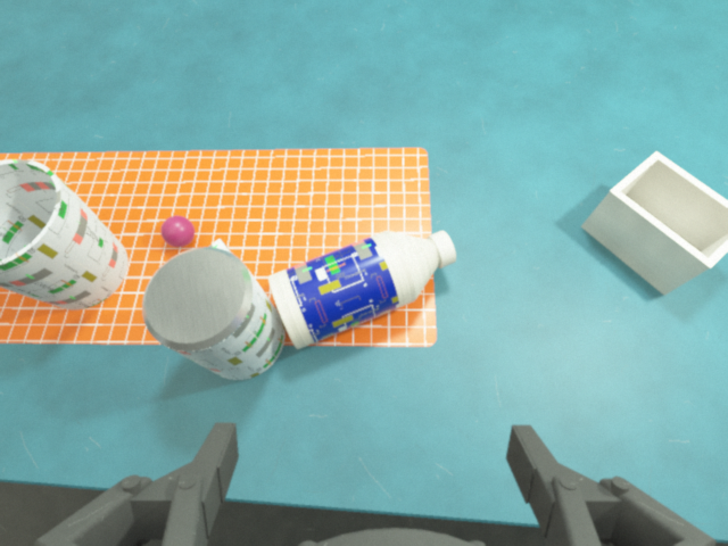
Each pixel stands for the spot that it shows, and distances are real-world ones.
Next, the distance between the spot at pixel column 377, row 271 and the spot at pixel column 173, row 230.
20.1 cm
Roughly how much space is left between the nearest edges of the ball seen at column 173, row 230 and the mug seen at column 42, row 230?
4.0 cm
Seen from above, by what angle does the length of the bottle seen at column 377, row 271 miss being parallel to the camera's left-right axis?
23 degrees
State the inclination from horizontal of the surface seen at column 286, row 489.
0 degrees
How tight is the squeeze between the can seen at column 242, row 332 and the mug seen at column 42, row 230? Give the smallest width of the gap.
9.2 cm
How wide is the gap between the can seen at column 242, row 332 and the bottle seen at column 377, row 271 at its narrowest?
0.6 cm
